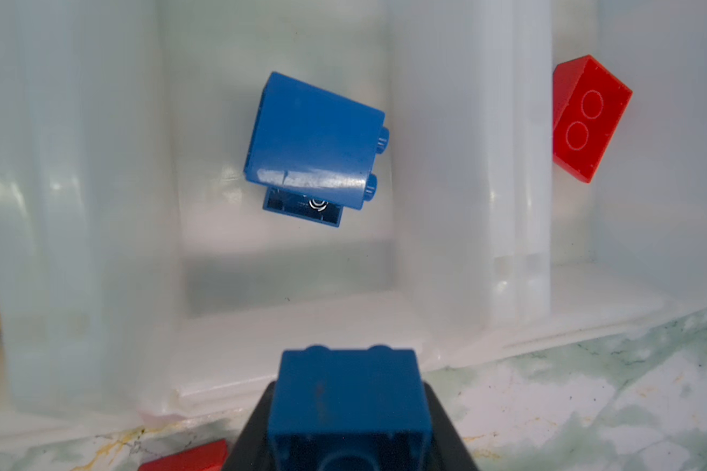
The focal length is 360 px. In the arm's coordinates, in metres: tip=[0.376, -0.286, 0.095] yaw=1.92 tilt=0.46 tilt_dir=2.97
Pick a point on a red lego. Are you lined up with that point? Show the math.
Red lego: pixel (592, 97)
Going straight down, the gripper lands at: (343, 403)
Error right in the image ≈ 0.137 m
Error up in the image ≈ 0.089 m
Image right, in the arm's axes = (cos(yaw), sin(yaw)) = (cos(1.92), sin(1.92)) = (-0.342, 0.940)
Image up, in the arm's axes = (-sin(yaw), cos(yaw)) = (-0.940, -0.342)
Move = error right · image right + error up · image up = 0.137 · (-0.342, 0.940) + 0.089 · (-0.940, -0.342) = (-0.131, 0.098) m
New position = tip + move = (0.376, -0.286) + (-0.131, 0.098) = (0.245, -0.188) m
Length of the move = √((-0.131)² + 0.098²) = 0.164 m
Lined up (within 0.02 m)? 0.164 ≥ 0.02, so no
